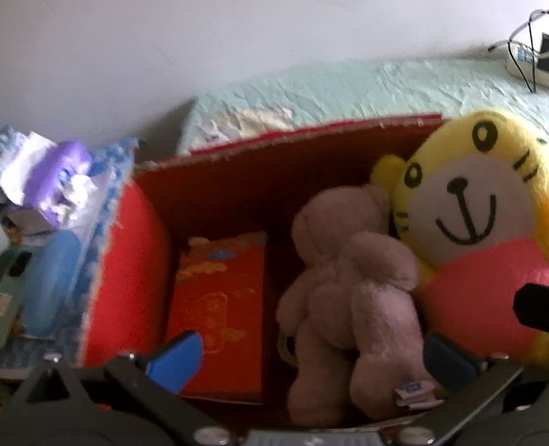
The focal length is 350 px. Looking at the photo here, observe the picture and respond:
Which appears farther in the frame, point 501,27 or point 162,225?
point 501,27

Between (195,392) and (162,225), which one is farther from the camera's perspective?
(162,225)

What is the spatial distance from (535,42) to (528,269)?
619mm

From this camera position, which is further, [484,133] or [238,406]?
[238,406]

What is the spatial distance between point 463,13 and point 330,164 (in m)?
0.514

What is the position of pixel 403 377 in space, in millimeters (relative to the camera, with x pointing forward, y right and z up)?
(144, 60, -73)

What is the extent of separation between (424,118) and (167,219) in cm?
22.0

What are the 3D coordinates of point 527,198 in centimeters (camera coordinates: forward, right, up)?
(14.5, 13.0, 1.5)

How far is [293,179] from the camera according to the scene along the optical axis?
26.0 cm

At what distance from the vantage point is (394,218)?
21.4 centimetres

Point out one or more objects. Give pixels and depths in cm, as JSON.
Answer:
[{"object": "beige plush bear", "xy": [347, 276], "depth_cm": 18.9}]

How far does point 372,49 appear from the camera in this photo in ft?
1.821

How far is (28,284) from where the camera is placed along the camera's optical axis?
367 millimetres

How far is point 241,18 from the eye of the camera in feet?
1.673

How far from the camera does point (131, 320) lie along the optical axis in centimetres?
21.0

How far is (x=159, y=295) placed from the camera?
0.844 feet

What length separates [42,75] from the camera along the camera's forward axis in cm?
52.6

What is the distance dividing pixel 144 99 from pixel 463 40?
0.618 metres
